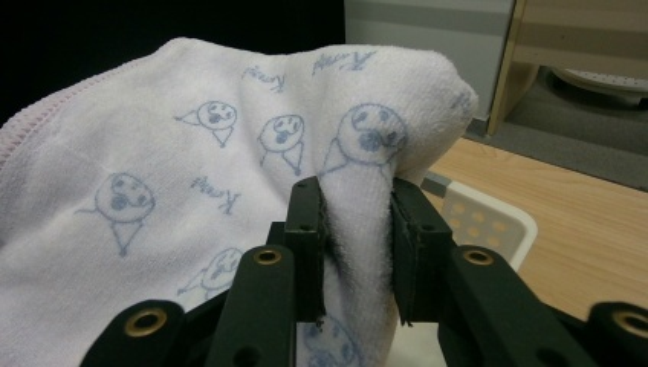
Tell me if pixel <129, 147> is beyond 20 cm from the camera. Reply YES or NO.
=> NO
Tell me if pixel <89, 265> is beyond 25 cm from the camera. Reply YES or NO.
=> NO
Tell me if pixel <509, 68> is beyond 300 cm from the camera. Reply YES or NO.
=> NO
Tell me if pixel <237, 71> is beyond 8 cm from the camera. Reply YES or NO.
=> YES
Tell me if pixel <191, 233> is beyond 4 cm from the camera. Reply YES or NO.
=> YES
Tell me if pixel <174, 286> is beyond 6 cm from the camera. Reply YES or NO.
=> YES
